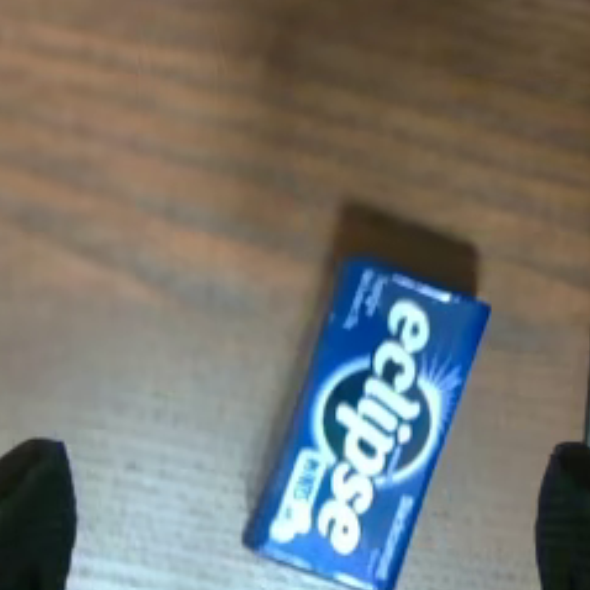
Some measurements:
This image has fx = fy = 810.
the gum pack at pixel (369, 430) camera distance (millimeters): 195
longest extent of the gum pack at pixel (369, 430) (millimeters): 75
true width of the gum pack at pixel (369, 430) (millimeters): 37
